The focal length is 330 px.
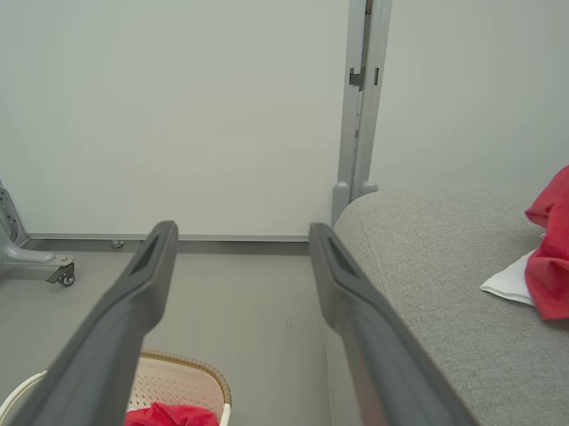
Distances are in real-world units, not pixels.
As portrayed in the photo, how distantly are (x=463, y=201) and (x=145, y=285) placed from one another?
1.632 feet

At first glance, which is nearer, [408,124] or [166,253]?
[166,253]

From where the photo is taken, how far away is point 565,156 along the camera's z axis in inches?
32.64

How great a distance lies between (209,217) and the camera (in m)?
0.902

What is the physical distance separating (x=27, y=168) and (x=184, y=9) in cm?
61.7

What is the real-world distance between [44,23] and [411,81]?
829 millimetres

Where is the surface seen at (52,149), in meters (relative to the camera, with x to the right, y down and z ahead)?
(-0.619, -0.170, 0.796)

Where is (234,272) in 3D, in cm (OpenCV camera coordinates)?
(-13.7, 16.4, 90.7)

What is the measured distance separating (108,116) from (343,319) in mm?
855

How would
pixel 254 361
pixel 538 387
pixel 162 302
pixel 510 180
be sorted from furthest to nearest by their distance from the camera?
1. pixel 510 180
2. pixel 254 361
3. pixel 538 387
4. pixel 162 302

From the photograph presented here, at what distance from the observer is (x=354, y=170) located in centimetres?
84.4

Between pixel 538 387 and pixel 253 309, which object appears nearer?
pixel 538 387

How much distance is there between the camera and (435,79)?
2.444 feet

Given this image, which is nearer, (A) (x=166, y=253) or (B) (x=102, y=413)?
(B) (x=102, y=413)

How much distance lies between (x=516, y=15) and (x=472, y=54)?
0.325 ft

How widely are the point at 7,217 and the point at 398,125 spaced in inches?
43.43

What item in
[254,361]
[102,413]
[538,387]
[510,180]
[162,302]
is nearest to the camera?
[102,413]

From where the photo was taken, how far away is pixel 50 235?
3.041 ft

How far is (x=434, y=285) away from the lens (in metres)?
0.356

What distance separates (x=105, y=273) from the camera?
0.888 m

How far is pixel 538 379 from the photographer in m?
0.259

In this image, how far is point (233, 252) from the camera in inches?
39.14

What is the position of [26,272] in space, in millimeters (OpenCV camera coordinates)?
(-745, 176, 853)
